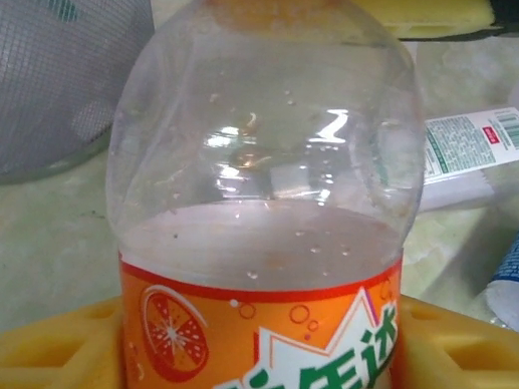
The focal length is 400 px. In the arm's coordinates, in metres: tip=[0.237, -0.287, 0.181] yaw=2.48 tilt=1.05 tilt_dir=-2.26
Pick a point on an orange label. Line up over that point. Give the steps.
Orange label: pixel (205, 347)
Spot straight below the gripper: (259, 290)
Offset right in the image: about -0.010 m
Offset up in the image: about -0.017 m
Image right, in the arm's axes = (cos(yaw), sin(yaw)) = (cos(2.48), sin(2.48)) = (-0.789, 0.614)
Image up, in the arm's axes = (-sin(yaw), cos(yaw)) = (-0.614, -0.789)
Move = offset right * image right + offset up * image up = -0.010 * (-0.789, 0.614) + (-0.017) * (-0.614, -0.789) = (0.018, 0.007) m
New position = tip + move = (0.237, -0.287) + (0.018, 0.007) = (0.255, -0.280) m
Length of the move = sqrt(0.018^2 + 0.007^2) = 0.019 m
Already lined up (within 0.02 m)? 0.019 < 0.02, so yes
